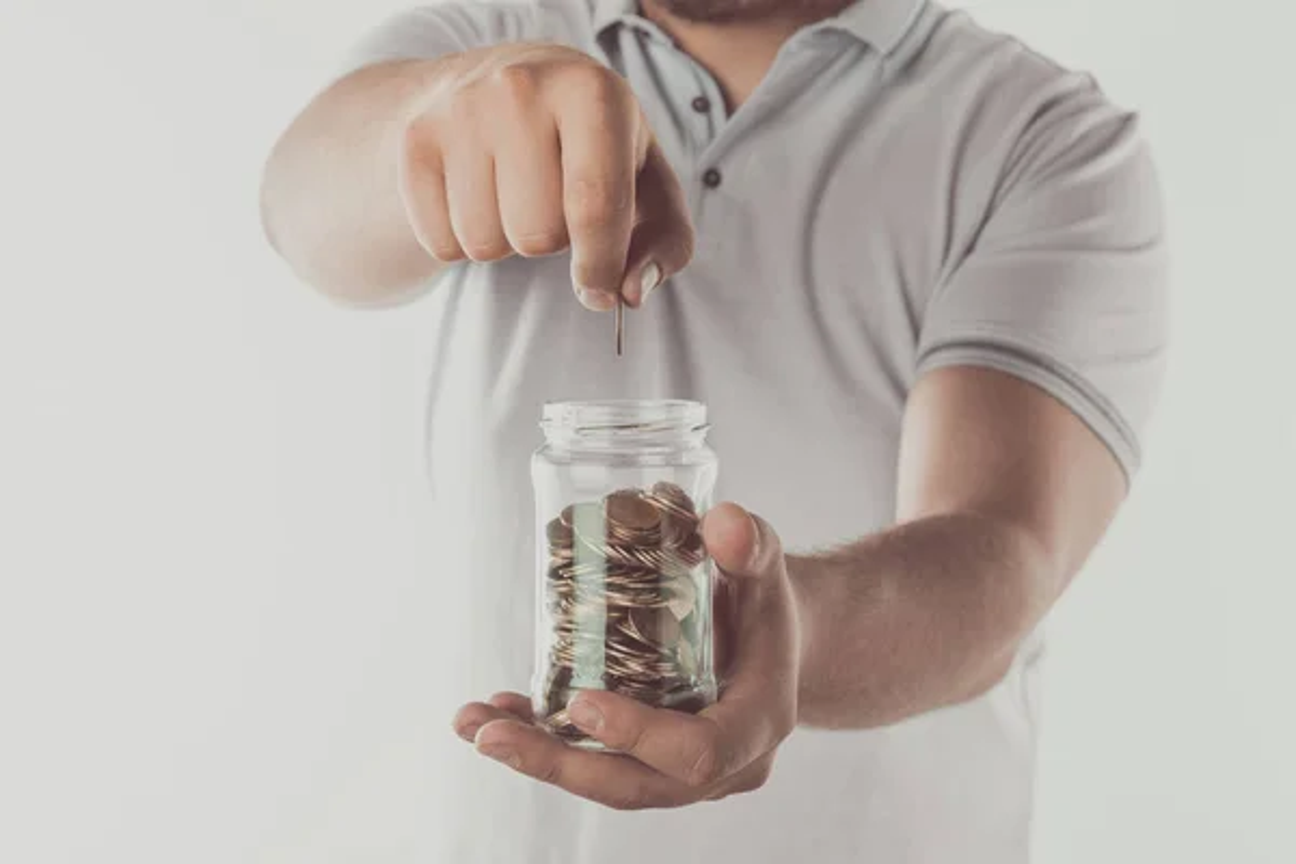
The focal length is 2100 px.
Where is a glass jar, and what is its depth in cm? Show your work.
Position in the image: (623, 556)
Endpoints: (601, 746), (627, 405)
Size in pixels = sqrt((627 - 601)**2 + (746 - 405)**2) = 342 px
Physical size ~ 14.0 cm
Distance from the camera = focal length * physical size / size in pixels = 2100 * 14.0 / 342 = 86.0 cm
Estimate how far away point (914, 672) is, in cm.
100.7
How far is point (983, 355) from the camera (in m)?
1.14
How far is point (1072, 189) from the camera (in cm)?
118.9
